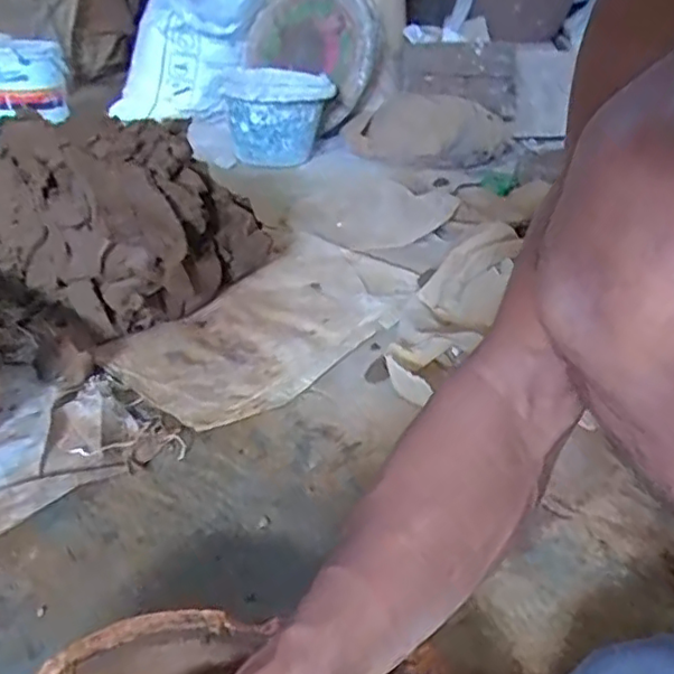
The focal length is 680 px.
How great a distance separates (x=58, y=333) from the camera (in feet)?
2.575

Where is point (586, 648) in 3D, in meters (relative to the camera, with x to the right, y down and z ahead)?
(0.185, 0.231, 0.504)

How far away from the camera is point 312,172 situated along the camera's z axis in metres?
1.352

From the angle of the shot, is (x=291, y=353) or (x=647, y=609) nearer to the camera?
(x=647, y=609)

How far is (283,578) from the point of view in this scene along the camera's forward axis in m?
0.534

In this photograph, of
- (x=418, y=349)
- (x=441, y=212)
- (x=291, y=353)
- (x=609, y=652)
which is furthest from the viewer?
(x=441, y=212)

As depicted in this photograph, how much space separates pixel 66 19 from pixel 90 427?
5.154ft

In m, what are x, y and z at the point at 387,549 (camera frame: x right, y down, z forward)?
(0.024, 0.100, 0.320)

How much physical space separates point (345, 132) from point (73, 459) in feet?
3.422

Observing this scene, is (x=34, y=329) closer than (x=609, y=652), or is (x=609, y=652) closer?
(x=609, y=652)

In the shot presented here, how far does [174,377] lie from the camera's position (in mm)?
752

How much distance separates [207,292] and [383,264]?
27.5 centimetres

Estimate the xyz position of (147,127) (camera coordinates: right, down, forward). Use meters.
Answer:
(-0.223, -0.246, 0.797)

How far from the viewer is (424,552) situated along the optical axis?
0.329m

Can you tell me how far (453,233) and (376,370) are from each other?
372 mm

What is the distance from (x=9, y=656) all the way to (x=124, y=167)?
1.671ft

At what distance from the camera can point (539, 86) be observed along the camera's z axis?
65.94 inches

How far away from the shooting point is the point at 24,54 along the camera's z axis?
4.676ft

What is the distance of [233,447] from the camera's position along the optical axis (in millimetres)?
669

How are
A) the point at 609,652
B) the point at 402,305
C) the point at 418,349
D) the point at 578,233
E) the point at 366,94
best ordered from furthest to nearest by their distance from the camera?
the point at 366,94 > the point at 402,305 > the point at 418,349 > the point at 609,652 > the point at 578,233

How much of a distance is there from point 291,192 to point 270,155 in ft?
0.609

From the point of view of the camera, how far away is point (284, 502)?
0.611 m

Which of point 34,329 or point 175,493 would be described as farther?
point 34,329
